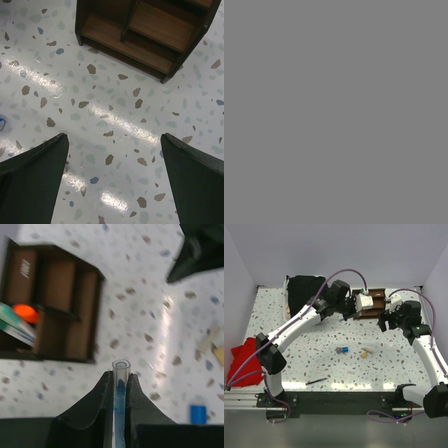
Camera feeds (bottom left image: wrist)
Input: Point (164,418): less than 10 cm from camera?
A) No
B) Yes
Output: B
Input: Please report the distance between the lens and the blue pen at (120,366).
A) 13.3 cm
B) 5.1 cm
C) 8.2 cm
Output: A
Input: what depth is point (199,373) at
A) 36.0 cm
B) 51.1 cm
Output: A
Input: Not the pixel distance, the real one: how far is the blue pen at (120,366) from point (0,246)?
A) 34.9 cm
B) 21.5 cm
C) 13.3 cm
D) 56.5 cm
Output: D
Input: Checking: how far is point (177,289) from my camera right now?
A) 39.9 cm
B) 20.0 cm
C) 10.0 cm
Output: A
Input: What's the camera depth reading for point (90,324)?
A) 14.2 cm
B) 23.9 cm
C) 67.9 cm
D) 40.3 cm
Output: D
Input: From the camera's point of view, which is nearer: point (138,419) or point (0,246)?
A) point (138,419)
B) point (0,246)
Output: A
